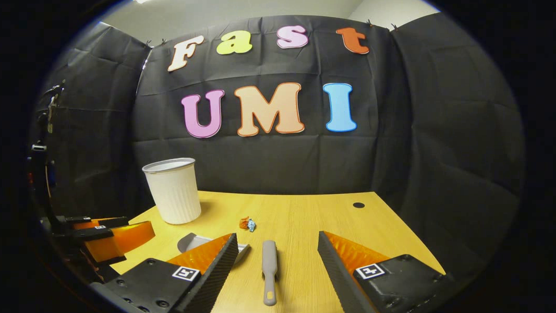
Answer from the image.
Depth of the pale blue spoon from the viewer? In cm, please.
I don't see any pale blue spoon in this image.

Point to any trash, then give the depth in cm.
(250, 224), 57 cm

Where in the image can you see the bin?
(173, 190)

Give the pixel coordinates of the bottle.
I can't tell, because I don't see any bottle.

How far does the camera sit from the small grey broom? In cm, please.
30 cm.

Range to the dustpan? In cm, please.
44 cm.

